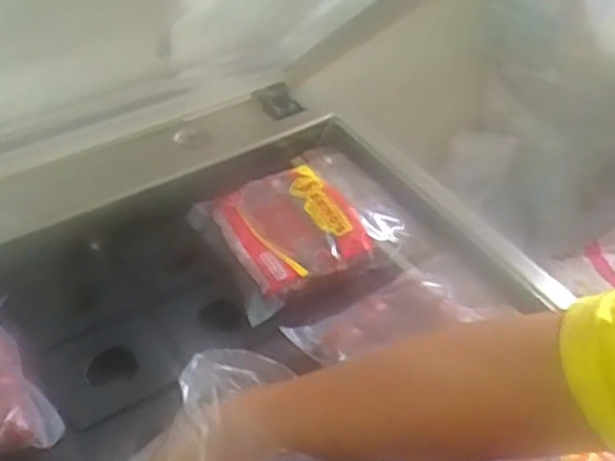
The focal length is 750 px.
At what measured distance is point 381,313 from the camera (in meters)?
0.56

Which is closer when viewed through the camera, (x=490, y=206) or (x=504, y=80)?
(x=504, y=80)

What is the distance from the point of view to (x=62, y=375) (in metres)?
0.56

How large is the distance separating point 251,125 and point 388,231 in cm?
18.1

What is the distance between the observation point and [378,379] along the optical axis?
1.168 ft

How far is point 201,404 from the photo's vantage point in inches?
15.36

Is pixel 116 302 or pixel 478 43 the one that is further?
pixel 478 43

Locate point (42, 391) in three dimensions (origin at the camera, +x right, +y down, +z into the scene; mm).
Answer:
(-192, 116, 538)

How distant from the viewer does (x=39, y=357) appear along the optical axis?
55.7 centimetres

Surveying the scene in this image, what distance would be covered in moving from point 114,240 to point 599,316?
0.43 m

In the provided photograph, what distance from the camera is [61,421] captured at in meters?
0.53

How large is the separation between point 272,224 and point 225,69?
0.445ft

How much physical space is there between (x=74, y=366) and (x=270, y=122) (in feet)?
0.99

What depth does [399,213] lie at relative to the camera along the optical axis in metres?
0.66

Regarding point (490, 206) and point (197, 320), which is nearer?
point (197, 320)

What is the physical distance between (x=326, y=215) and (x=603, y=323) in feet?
1.12

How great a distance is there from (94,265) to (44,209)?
89 millimetres

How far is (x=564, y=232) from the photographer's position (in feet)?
5.50

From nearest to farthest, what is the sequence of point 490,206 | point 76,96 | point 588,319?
point 588,319
point 76,96
point 490,206

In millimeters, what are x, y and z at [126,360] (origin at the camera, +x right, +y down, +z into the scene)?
(-138, 99, 570)

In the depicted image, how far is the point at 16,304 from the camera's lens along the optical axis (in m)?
0.58

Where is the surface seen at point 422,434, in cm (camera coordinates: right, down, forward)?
(5.4, 9.5, 35.1)

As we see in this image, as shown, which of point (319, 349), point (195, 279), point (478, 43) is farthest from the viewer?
point (478, 43)
